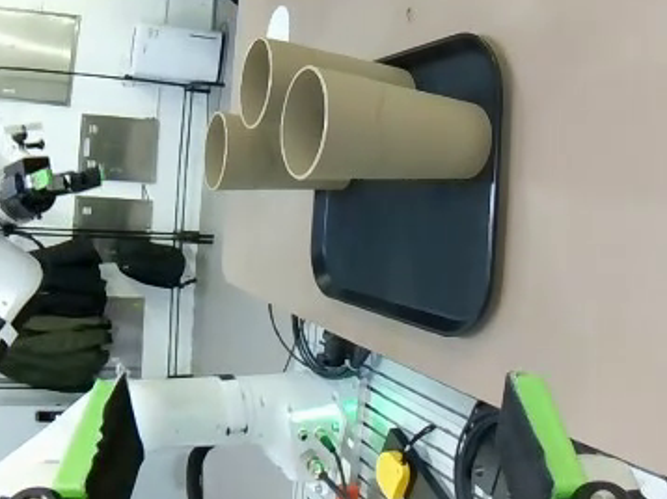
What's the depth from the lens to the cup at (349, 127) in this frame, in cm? approx. 47.7 centimetres
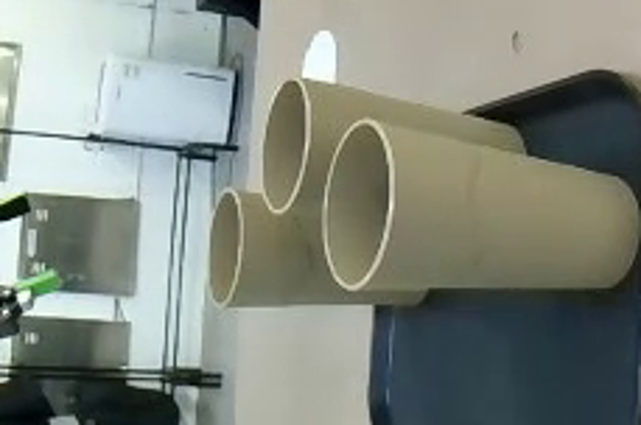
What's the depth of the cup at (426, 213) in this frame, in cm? approx. 47.7 centimetres
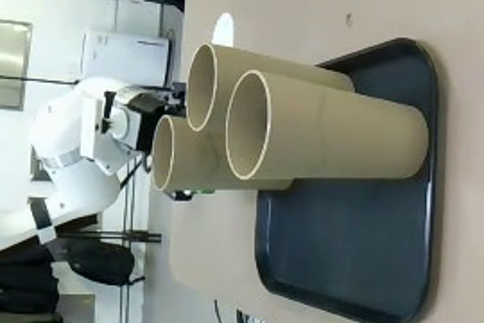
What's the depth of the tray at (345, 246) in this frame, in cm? approx. 65.8 centimetres
